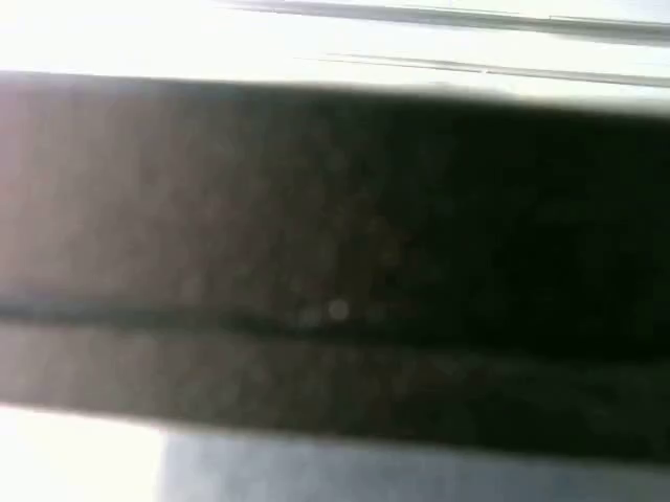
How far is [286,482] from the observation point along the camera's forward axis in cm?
16.6

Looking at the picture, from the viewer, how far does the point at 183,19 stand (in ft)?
0.570

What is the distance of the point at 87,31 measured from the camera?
0.175 meters

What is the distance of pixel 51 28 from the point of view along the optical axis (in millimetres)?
175

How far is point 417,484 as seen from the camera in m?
0.166

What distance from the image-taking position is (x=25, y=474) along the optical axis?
6.84 inches

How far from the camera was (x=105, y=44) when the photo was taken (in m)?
0.174

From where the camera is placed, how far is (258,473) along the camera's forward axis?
0.167 m

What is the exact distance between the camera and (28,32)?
0.176 metres

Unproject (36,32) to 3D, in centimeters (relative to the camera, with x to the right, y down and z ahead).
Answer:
(-12.7, -9.6, 17.5)
